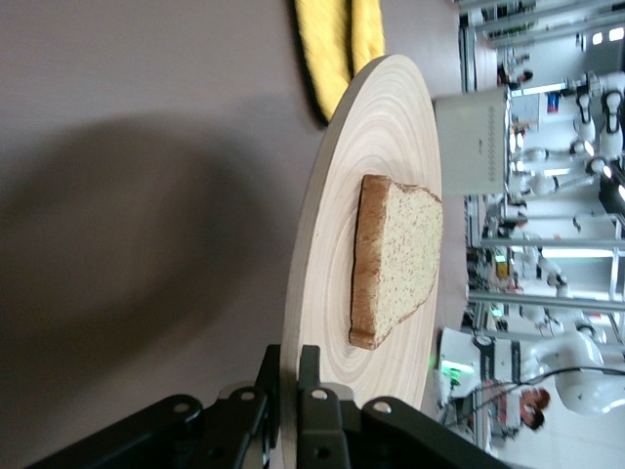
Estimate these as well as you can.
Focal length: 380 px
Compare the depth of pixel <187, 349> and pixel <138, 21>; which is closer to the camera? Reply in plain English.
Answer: Of pixel <187, 349> and pixel <138, 21>, the camera is closer to pixel <138, 21>.
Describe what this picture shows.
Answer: A black gripper has the edge of a round beige plate with a slice of bread on it, above a grey-brown surface with something yellow nearby and white robot arms in the background.
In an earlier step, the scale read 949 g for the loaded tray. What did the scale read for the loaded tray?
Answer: The scale read 949 g.
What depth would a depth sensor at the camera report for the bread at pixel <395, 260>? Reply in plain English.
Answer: Relative to the camera, the bread at pixel <395, 260> sits at a depth of 0.263 m.
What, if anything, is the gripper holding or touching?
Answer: The black gripper is holding the edge of the round beige plate.
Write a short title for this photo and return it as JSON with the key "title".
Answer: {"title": "Slice of Bread on a Round Plate in a Robot Lab"}
